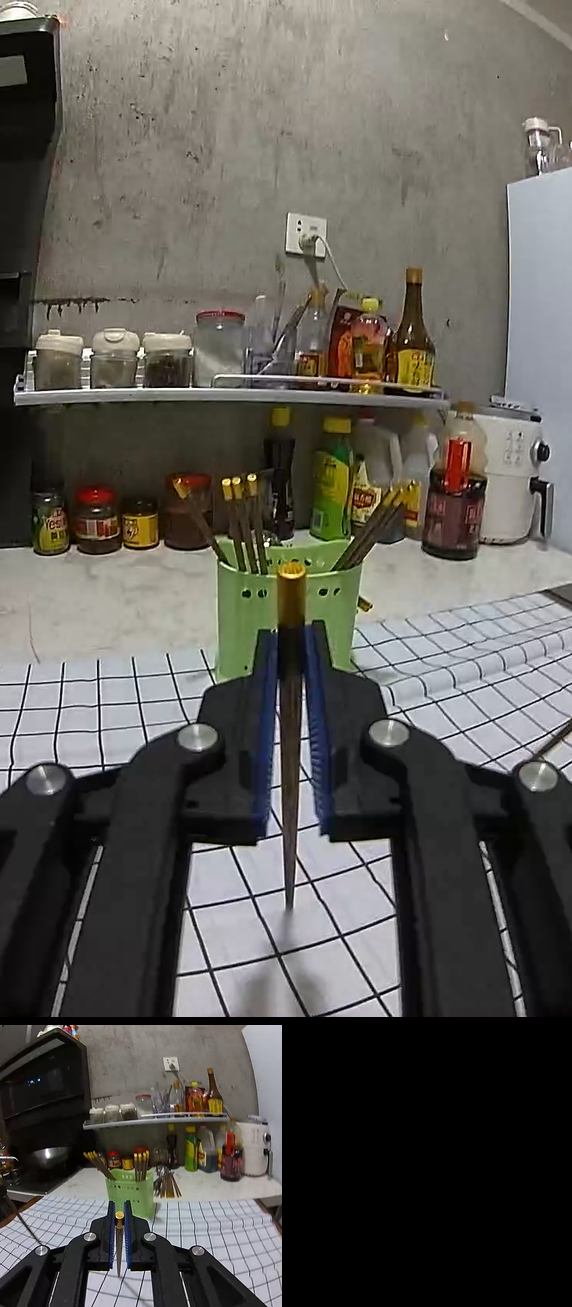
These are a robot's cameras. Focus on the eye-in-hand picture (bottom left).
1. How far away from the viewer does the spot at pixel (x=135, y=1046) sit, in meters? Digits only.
0.742
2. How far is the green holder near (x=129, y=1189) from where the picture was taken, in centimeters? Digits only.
44.1
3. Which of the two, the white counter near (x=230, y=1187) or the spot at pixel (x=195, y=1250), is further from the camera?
white counter near (x=230, y=1187)
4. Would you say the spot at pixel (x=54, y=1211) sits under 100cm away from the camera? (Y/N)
Y
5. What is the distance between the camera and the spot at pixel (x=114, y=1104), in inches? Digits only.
34.6
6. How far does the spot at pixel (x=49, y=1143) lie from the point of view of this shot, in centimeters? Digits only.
98.2
